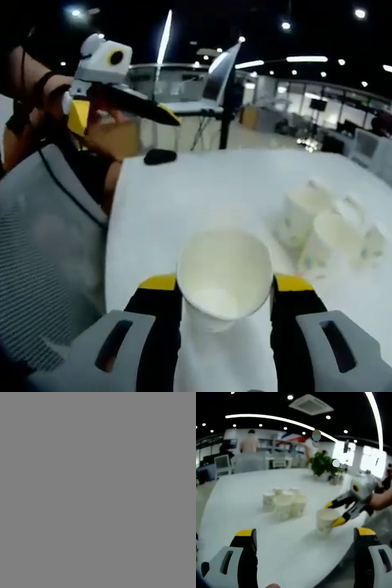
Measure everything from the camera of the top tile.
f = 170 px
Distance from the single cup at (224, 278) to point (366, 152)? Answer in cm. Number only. 215.9
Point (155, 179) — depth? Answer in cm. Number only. 40.8
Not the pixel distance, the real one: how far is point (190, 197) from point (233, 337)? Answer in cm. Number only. 26.2
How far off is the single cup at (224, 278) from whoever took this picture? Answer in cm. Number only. 9.5
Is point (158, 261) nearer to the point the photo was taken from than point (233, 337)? No.
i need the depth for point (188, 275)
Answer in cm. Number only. 9.4
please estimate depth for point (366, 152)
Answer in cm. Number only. 114.8
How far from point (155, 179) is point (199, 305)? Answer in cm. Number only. 35.8
